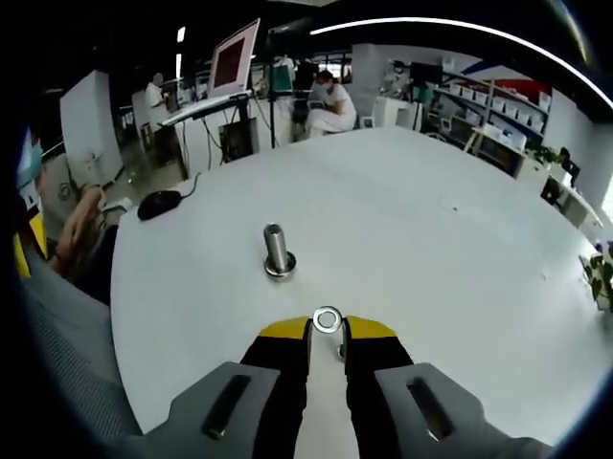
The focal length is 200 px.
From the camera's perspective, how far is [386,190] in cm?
37.3

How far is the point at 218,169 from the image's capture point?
0.457m

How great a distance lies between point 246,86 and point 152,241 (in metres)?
0.463

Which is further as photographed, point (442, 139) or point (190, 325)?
point (442, 139)

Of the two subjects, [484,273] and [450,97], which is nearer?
[484,273]

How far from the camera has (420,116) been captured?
3128 mm

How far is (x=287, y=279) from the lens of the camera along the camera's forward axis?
221 mm

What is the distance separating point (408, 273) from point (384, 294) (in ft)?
0.146

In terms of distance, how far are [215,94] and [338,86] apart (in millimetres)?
1689

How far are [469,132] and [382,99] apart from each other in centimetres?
261.2

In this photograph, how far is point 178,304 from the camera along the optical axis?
0.182 meters

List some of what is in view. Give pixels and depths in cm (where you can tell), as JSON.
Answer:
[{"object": "steel threaded stud", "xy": [278, 251], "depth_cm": 19.4}, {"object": "black mouse", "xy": [158, 203], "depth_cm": 30.6}, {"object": "small steel washer", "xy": [328, 319]}, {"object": "white table", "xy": [431, 239], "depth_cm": 27.1}, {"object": "small loose bolt", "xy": [341, 351]}, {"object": "seated person", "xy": [67, 229]}]

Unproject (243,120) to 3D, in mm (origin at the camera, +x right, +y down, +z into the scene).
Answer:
(-298, -412, 662)

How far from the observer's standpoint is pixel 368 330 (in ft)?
0.286

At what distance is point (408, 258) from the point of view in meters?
0.244

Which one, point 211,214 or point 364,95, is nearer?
point 211,214

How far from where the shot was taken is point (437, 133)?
3828mm

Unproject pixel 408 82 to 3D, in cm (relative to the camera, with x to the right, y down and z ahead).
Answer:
(198.9, -329.9, 340.4)
